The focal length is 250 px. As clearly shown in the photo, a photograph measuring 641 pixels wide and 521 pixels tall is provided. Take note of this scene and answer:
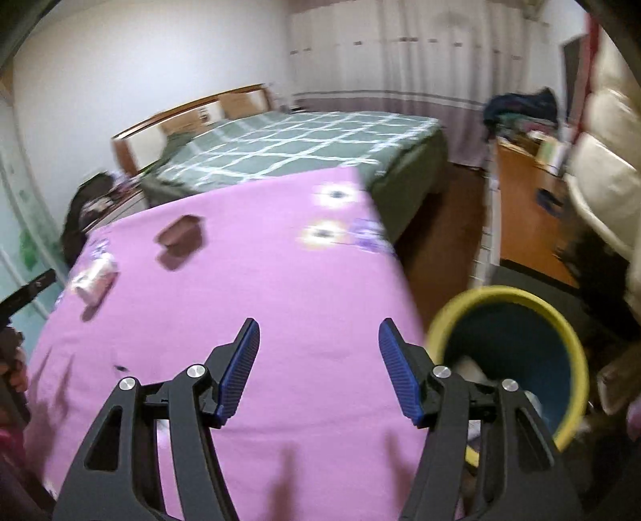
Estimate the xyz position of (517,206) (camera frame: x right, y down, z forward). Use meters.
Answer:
(0.682, -0.193, 0.623)

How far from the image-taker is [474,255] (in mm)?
1321

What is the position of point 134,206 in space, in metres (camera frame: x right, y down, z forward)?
(-1.502, -0.454, 1.566)

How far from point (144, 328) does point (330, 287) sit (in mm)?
219

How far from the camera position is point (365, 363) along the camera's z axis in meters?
0.178

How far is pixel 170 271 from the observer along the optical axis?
29.2 cm

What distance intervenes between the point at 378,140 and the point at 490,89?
191.2cm

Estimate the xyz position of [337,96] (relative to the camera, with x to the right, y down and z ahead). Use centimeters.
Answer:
(24.6, -216.5, 268.0)

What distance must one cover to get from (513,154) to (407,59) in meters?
1.841

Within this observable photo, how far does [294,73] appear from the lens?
2.744m

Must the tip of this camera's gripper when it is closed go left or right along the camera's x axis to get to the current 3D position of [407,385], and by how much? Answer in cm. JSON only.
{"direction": "right", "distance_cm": 3.0}

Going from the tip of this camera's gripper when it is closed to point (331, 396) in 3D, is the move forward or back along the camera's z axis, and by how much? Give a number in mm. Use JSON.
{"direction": "forward", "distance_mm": 32}

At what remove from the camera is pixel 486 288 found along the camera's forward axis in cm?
26.2

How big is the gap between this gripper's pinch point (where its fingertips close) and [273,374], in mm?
81

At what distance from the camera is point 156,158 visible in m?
1.811

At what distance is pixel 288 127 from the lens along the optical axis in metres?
1.846

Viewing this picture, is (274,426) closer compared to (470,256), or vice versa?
(274,426)

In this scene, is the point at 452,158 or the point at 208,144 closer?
the point at 208,144

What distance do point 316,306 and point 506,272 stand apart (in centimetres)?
51.3

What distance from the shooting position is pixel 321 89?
107.11 inches

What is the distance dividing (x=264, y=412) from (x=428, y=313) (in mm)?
1109

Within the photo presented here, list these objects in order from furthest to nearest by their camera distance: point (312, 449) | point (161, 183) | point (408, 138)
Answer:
1. point (161, 183)
2. point (408, 138)
3. point (312, 449)

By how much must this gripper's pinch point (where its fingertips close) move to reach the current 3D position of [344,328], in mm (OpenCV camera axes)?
(21, 20, 76)

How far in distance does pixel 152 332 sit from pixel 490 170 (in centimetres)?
204.0

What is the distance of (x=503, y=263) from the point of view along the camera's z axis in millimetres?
467

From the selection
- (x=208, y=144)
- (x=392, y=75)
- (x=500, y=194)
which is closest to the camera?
(x=500, y=194)

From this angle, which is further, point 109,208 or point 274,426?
point 109,208
